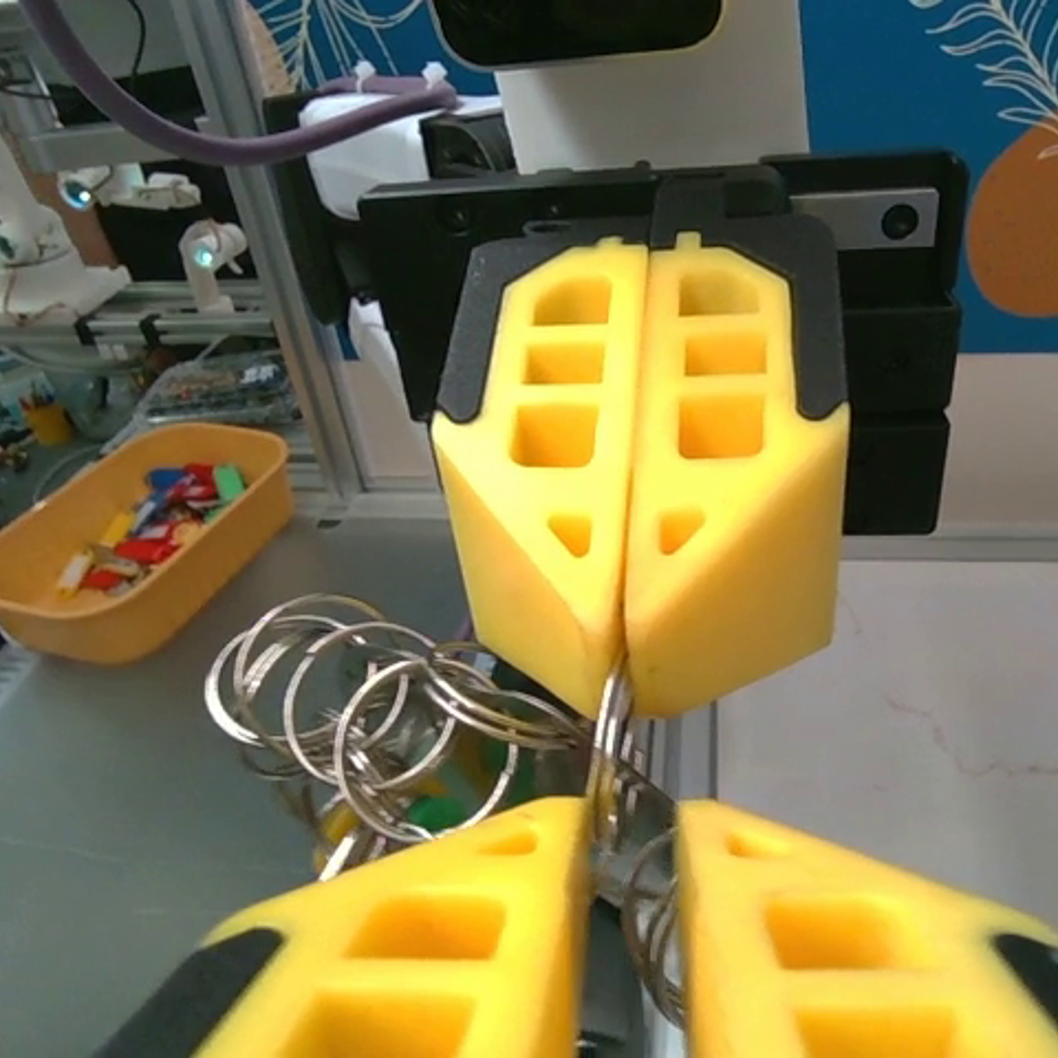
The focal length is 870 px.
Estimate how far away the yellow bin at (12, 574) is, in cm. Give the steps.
Real size ≈ 24.9 cm
Edges: (11, 638), (283, 443)
Apparent size = √((283 - 11)² + (638 - 443)²) = 335 px
Distance = focal length · real size / apparent size = 870 · 24.9 / 335 = 64.7 cm
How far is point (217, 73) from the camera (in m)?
0.589
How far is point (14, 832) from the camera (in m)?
0.530
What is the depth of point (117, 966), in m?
0.459
